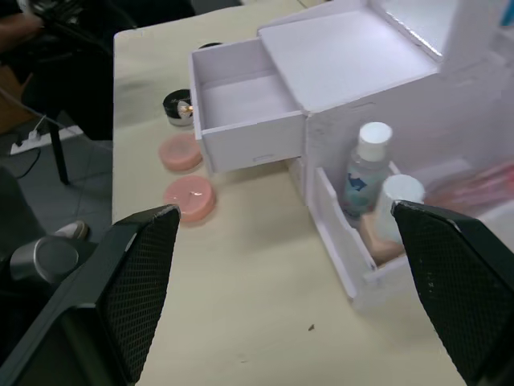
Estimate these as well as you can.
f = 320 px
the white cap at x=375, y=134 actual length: 3 centimetres.
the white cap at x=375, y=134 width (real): 2 centimetres.
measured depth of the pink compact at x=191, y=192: 34 centimetres.
